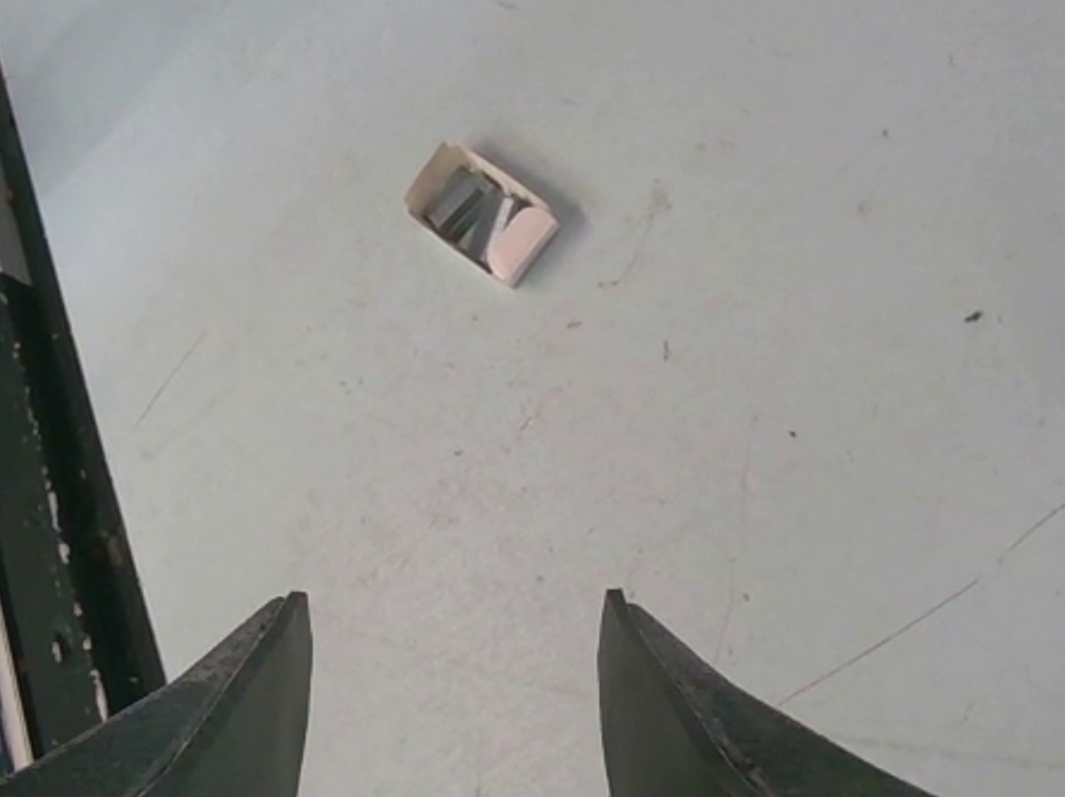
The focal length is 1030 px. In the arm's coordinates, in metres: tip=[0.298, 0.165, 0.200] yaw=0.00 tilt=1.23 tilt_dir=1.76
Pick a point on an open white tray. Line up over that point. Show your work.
Open white tray: pixel (483, 208)
Spot straight below the gripper: (752, 719)
Gap right in the image ≈ -0.085 m
Gap up in the image ≈ 0.196 m
Image right, in the arm's axes = (cos(yaw), sin(yaw)) = (cos(0.00), sin(0.00)) = (1.000, 0.000)
Image up, in the arm's axes = (-sin(yaw), cos(yaw)) = (0.000, 1.000)
Move = gap right × image right + gap up × image up = -0.085 × (1.000, 0.000) + 0.196 × (0.000, 1.000) = (-0.085, 0.196) m
Target = tip + move = (0.298, 0.165) + (-0.085, 0.196) = (0.213, 0.361) m
Distance to move = √((-0.085)² + 0.196²) = 0.214 m
Lined up before moving (within 0.02 m)? 0.214 ≥ 0.02, so no
